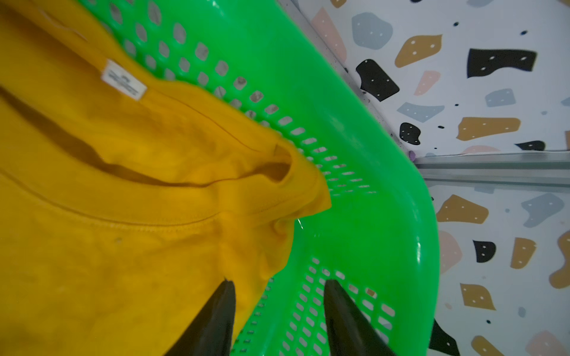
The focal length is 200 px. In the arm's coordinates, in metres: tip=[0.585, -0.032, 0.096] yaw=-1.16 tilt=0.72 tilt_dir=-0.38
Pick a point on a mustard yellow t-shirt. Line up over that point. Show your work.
Mustard yellow t-shirt: pixel (155, 195)
Going straight down, the gripper lands at: (244, 257)
Error right in the picture ≈ -0.052 m
Error up in the picture ≈ 0.040 m
Picture right, in the arm's axes = (cos(yaw), sin(yaw)) = (cos(-1.16), sin(-1.16)) = (0.399, -0.917)
Picture up, in the arm's axes = (-sin(yaw), cos(yaw)) = (0.917, 0.399)
Move = error right · picture right + error up · picture up = -0.052 · (0.399, -0.917) + 0.040 · (0.917, 0.399) = (0.016, 0.064) m
New position = tip + move = (0.585, -0.032) + (0.016, 0.064) = (0.601, 0.032) m
Length of the move = √(0.016² + 0.064²) = 0.066 m
Already lined up (within 0.02 m)? 0.066 ≥ 0.02, so no
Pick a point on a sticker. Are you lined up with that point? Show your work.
Sticker: pixel (115, 76)
Going straight down, the gripper lands at: (244, 257)
Error right in the picture ≈ -0.066 m
Error up in the picture ≈ 0.088 m
Picture right, in the arm's axes = (cos(yaw), sin(yaw)) = (cos(-1.16), sin(-1.16)) = (0.399, -0.917)
Picture up, in the arm's axes = (-sin(yaw), cos(yaw)) = (0.917, 0.399)
Move = error right · picture right + error up · picture up = -0.066 · (0.399, -0.917) + 0.088 · (0.917, 0.399) = (0.054, 0.096) m
New position = tip + move = (0.585, -0.032) + (0.054, 0.096) = (0.639, 0.064) m
Length of the move = √(0.054² + 0.096²) = 0.110 m
Lined up (within 0.02 m)? 0.110 ≥ 0.02, so no
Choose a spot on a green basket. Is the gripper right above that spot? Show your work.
Green basket: pixel (230, 46)
Going straight down, the gripper lands at: (244, 257)
Error right in the picture ≈ -0.029 m
Error up in the picture ≈ 0.096 m
Picture right, in the arm's axes = (cos(yaw), sin(yaw)) = (cos(-1.16), sin(-1.16)) = (0.399, -0.917)
Picture up, in the arm's axes = (-sin(yaw), cos(yaw)) = (0.917, 0.399)
Move = error right · picture right + error up · picture up = -0.029 · (0.399, -0.917) + 0.096 · (0.917, 0.399) = (0.076, 0.065) m
New position = tip + move = (0.585, -0.032) + (0.076, 0.065) = (0.661, 0.033) m
Length of the move = √(0.076² + 0.065²) = 0.100 m
Lined up (within 0.02 m)? 0.100 ≥ 0.02, so no
